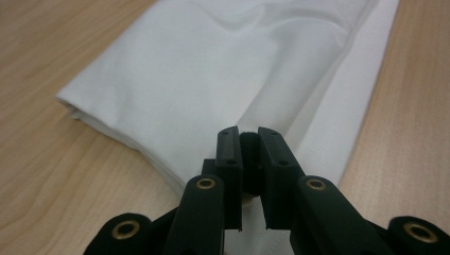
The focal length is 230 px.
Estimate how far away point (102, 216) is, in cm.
12.4
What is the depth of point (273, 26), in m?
0.195
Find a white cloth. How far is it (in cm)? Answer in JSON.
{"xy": [215, 65], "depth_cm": 17.3}
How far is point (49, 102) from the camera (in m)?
0.178
